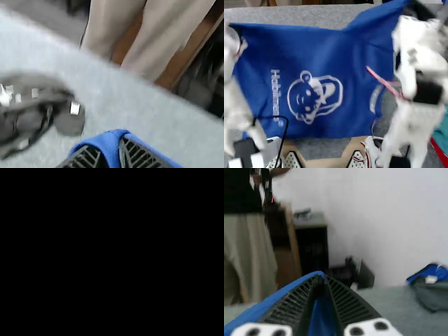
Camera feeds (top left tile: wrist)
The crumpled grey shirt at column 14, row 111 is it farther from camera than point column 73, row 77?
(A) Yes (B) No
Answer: B
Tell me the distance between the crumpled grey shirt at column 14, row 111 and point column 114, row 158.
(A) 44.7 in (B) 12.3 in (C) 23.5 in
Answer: B
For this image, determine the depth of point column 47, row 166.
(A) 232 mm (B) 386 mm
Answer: B
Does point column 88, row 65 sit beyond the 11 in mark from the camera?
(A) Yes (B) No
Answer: A
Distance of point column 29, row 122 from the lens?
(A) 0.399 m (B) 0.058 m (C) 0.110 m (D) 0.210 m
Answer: A
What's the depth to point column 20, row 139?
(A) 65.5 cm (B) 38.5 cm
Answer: B
